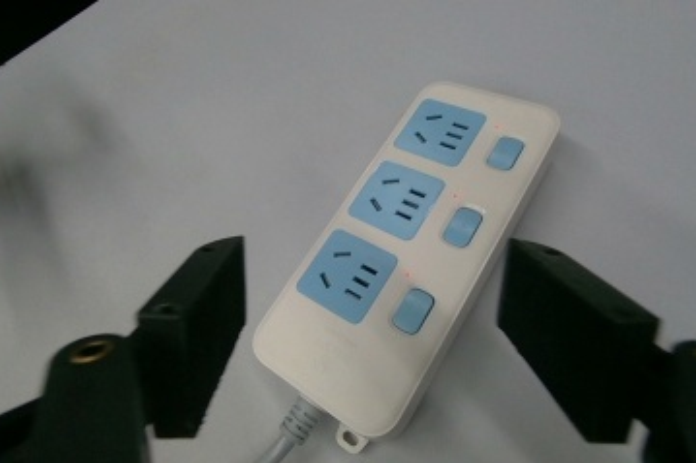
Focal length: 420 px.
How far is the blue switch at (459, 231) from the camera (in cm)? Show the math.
Real span ≈ 1.8 cm
Edges: (452, 245), (472, 209)
Span in the image = sqrt((472 - 452)^2 + (245 - 209)^2) = 41 px
Depth = focal length * real span / span in the image = 420 * 1.8 / 41 = 18.4 cm
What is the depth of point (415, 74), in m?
0.264
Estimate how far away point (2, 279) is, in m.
0.282
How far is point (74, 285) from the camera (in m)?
0.261
